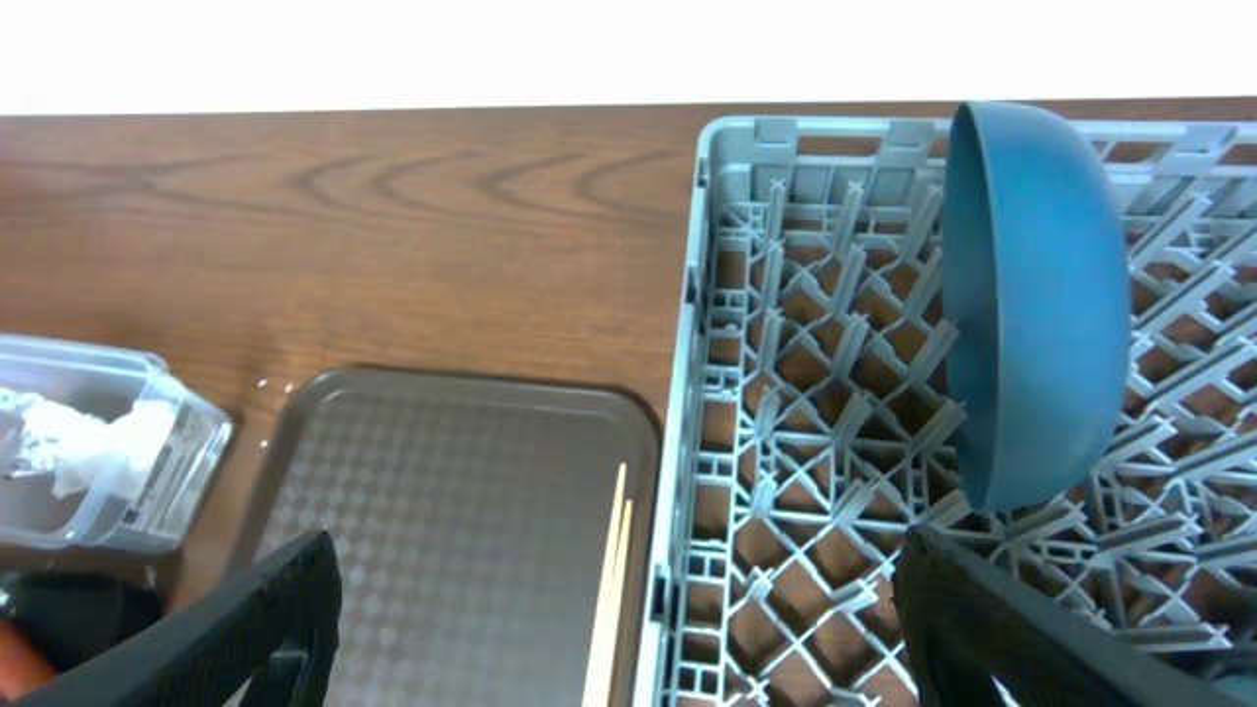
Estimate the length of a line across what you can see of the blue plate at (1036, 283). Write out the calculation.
True span ≈ 16.4 cm
Edge pixels: (1037, 108), (1037, 501)
Apparent span = 501 - 108 = 393 px
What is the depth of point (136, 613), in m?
0.45
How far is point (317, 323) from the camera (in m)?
0.56
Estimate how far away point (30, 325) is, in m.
0.59
